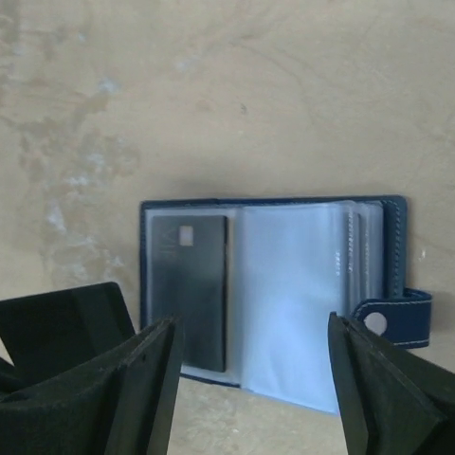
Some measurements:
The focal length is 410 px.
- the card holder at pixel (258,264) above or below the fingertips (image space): above
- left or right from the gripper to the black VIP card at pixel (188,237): left
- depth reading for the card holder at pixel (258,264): 207 millimeters
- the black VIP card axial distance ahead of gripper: 87 millimeters
